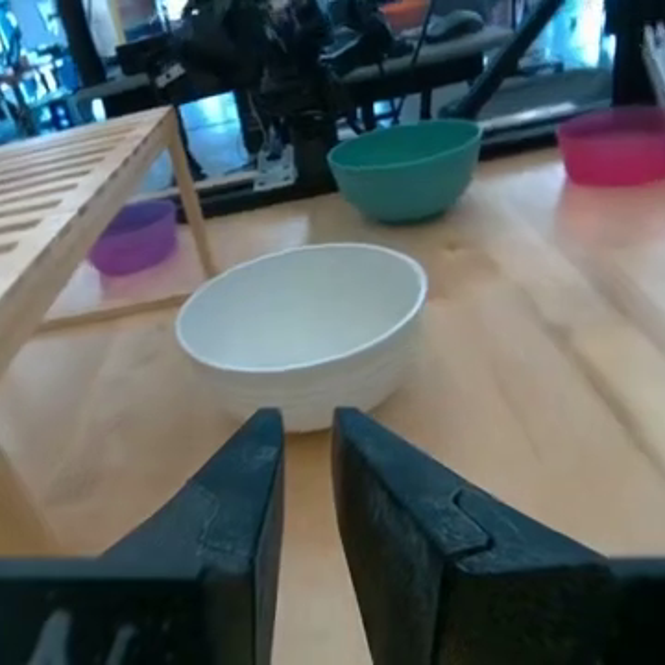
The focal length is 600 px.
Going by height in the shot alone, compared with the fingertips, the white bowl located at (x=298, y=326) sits higher.
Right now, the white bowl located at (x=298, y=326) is 298 mm from the gripper tips.
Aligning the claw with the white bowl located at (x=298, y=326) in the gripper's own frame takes 15 mm to the right and 75 mm down.
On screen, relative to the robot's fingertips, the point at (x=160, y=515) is lower.
